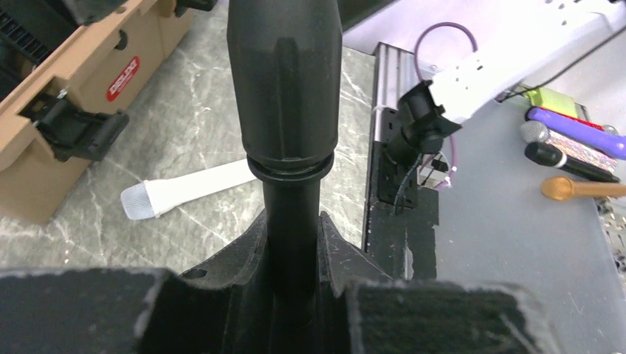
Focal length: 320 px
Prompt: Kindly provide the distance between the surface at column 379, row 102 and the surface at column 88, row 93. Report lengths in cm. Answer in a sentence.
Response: Between the surface at column 379, row 102 and the surface at column 88, row 93, the distance is 46.9 centimetres.

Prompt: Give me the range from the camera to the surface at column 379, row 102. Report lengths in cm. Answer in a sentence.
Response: The surface at column 379, row 102 appears at a camera distance of 62.1 centimetres.

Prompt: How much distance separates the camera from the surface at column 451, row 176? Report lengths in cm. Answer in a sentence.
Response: From the viewpoint of this photo, the surface at column 451, row 176 is 58.3 centimetres away.

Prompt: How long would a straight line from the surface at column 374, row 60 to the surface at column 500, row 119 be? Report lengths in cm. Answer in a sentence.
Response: The distance from the surface at column 374, row 60 to the surface at column 500, row 119 is 30.6 centimetres.

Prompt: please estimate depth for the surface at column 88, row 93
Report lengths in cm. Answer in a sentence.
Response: The surface at column 88, row 93 lies at roughly 35.6 centimetres from the camera.

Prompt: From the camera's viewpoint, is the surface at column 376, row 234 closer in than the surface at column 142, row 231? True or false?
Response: False.

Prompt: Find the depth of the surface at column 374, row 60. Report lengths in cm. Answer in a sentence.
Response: The depth of the surface at column 374, row 60 is 68.4 centimetres.

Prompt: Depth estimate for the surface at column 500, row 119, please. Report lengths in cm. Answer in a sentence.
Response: The camera is separated from the surface at column 500, row 119 by 69.7 centimetres.

